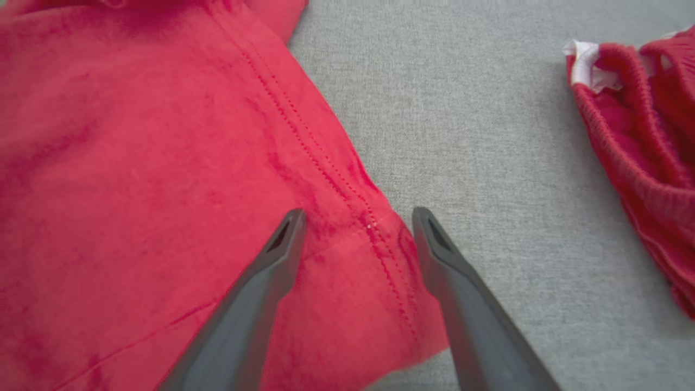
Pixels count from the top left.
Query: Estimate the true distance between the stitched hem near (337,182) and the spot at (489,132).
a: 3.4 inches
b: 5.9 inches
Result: a
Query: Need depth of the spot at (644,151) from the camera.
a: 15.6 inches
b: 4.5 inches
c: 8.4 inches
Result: b
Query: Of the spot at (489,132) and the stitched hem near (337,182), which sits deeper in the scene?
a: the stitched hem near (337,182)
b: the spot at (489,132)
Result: b
